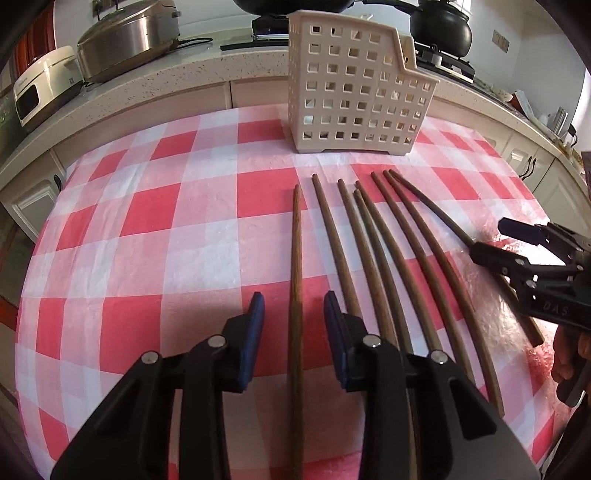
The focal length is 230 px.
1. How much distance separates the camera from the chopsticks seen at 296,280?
I'd estimate 5.7 inches.
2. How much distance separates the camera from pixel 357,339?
I'd estimate 3.0 inches.
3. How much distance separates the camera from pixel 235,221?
I'd estimate 6.8 inches.
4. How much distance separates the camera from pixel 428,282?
I'd estimate 5.7 inches.
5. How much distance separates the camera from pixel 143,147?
I'd estimate 9.7 inches.
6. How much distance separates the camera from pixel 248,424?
I'd estimate 3.7 inches.
